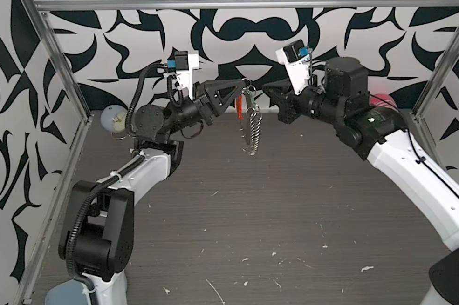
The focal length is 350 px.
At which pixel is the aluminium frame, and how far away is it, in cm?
(41, 3), 95.6 cm
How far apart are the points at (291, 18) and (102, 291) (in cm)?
85.3
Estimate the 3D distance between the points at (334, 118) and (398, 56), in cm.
68.4
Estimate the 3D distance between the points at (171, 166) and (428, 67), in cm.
93.0
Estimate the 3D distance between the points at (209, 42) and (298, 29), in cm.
27.0
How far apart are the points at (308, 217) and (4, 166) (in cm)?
79.3
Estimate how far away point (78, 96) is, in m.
1.21
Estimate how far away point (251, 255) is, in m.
0.91
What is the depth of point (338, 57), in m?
0.60
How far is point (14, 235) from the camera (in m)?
0.91
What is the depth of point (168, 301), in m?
0.85
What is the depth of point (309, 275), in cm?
88.4
